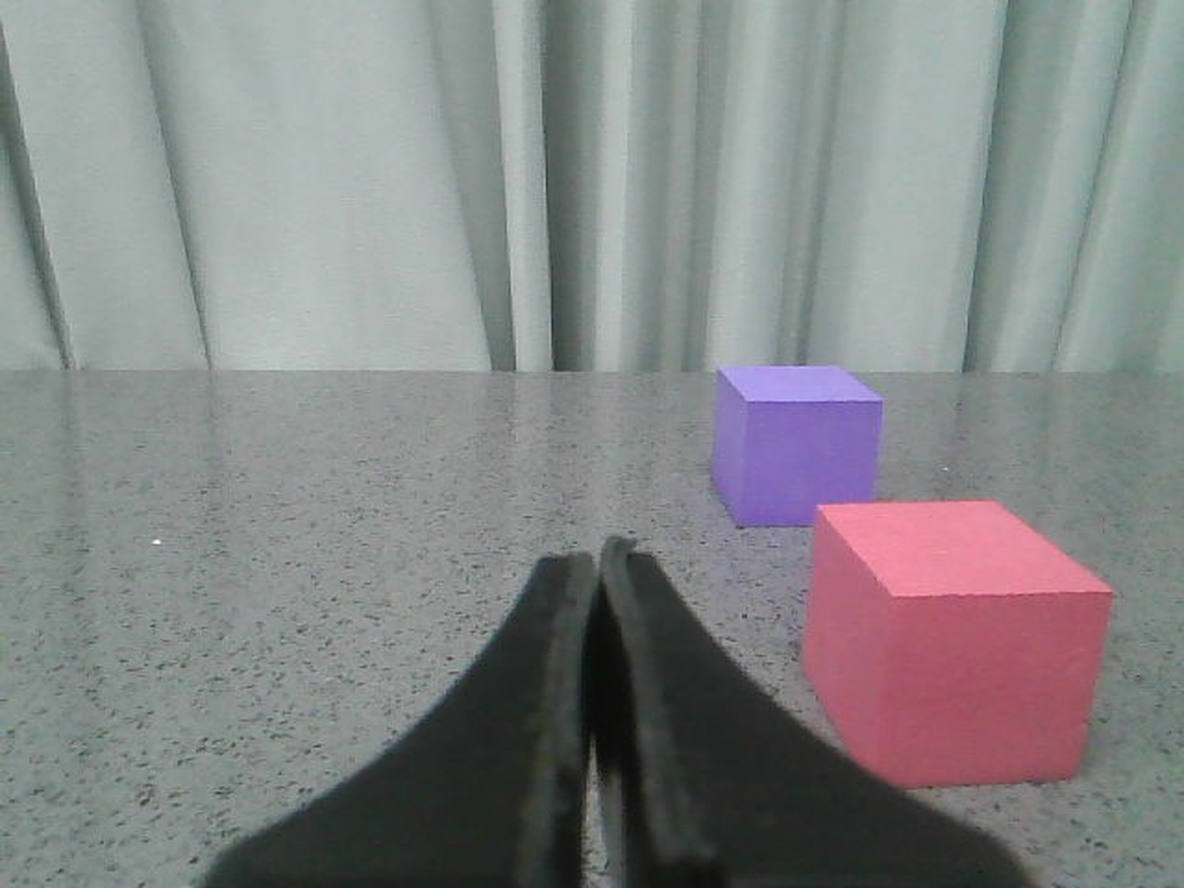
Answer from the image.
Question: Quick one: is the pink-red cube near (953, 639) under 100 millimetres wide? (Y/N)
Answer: Y.

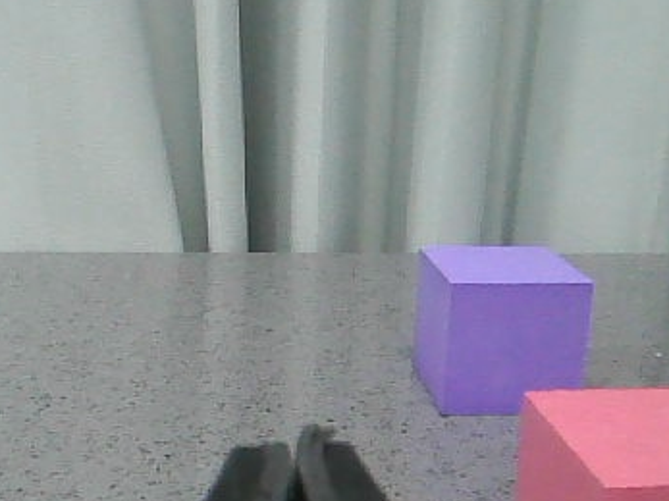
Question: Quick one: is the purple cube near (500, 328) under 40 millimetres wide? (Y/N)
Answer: N.

